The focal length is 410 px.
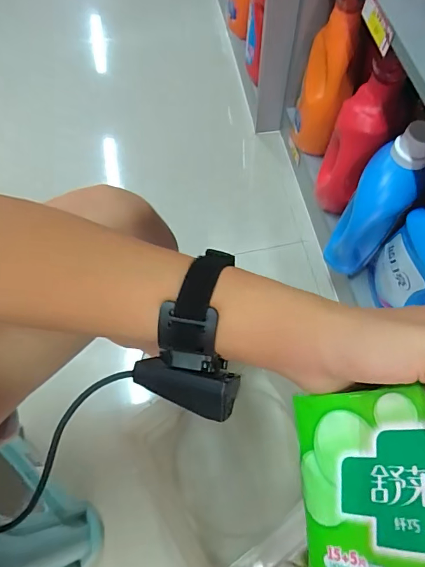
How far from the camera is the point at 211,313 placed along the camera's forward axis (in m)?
0.247

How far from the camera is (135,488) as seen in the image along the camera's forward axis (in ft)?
2.525

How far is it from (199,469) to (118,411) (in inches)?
7.38

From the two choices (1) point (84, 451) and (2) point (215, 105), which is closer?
(1) point (84, 451)

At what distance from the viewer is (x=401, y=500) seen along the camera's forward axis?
0.702 ft

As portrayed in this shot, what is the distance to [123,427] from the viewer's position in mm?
782

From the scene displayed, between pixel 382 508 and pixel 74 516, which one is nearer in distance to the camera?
pixel 382 508

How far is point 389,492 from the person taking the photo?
0.717 ft

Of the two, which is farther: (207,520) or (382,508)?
(207,520)

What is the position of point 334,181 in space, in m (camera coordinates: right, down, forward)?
(0.243, -0.203, 0.789)

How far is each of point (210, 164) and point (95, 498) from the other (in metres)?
1.245

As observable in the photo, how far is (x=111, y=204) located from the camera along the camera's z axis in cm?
37.4

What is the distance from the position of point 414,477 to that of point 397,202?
526mm

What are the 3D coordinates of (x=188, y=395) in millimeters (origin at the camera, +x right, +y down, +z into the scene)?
(-15, 74, 278)

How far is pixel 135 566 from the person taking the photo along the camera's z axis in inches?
29.04

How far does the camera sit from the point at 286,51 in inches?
34.93

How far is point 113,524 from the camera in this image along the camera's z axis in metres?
0.756

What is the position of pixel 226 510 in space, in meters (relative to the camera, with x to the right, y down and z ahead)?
(0.027, 0.405, 0.751)

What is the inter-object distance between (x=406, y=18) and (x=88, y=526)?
94.5 cm

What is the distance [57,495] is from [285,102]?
0.941 meters

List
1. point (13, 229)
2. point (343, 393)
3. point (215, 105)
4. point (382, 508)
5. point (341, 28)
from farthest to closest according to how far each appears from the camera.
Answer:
point (215, 105)
point (341, 28)
point (13, 229)
point (343, 393)
point (382, 508)

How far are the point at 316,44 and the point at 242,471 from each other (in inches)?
32.21

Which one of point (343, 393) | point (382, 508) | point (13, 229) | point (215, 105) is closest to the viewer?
point (382, 508)
